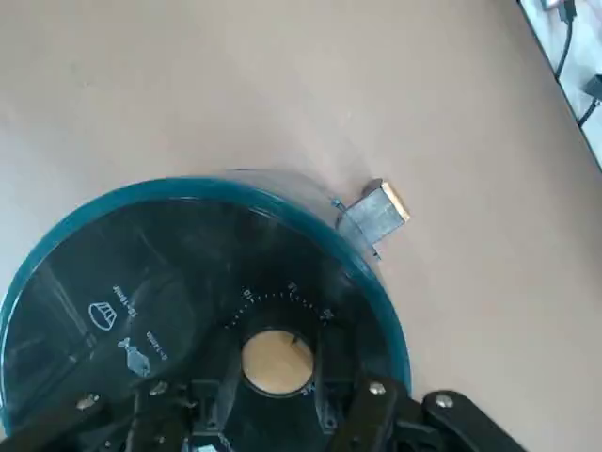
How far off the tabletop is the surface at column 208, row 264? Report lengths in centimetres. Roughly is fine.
It's 26 cm up.
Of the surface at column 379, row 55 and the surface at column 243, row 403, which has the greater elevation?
It's the surface at column 243, row 403.
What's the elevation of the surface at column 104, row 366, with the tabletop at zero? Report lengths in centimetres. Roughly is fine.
Its height is 26 cm.
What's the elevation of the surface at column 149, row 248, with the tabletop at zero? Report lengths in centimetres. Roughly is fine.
It's 26 cm up.
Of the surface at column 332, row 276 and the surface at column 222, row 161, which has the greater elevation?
It's the surface at column 332, row 276.
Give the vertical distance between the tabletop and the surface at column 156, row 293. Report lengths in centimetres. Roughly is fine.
Its height is 26 cm.
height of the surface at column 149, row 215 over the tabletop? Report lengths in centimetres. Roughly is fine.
Its height is 26 cm.
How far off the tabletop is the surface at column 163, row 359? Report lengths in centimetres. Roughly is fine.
It's 26 cm up.
